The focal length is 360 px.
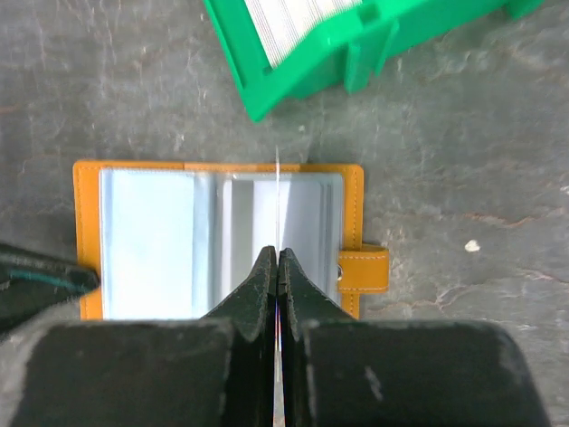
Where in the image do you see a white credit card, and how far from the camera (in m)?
[276, 194], 0.192 m

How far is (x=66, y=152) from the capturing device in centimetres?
21.8

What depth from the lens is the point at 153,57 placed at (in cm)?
20.9

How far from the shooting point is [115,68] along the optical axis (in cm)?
21.2

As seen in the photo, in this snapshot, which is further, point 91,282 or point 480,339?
point 91,282

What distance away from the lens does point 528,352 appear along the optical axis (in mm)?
189

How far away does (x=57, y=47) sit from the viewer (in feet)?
0.71

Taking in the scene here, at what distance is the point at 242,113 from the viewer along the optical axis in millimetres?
204

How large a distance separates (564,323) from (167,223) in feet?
0.72

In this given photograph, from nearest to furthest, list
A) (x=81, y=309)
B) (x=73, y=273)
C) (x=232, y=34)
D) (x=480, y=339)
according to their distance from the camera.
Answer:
(x=480, y=339)
(x=232, y=34)
(x=73, y=273)
(x=81, y=309)

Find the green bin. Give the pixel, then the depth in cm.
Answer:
(356, 46), 12.4 cm

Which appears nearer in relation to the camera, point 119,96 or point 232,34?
point 232,34

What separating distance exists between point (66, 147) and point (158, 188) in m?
0.08

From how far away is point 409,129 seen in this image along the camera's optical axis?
0.19 m

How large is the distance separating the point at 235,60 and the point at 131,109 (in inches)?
3.23

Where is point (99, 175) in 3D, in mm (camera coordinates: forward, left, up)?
(189, 99, 21)

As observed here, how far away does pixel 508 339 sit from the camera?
3.4 cm

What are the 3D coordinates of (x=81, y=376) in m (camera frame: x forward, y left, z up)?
(0.031, 0.018, -0.014)

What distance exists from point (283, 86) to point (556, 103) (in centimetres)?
14.7
